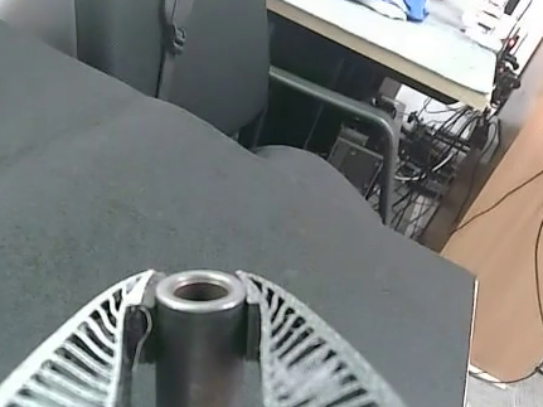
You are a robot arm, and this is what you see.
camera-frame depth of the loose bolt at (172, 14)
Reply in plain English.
No loose bolt in view, so I can't say.
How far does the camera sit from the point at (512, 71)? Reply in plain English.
The camera is 1388 mm from the point at (512, 71).
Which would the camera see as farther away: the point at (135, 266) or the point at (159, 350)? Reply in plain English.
Farther: the point at (135, 266)
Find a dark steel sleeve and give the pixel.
(199, 363)
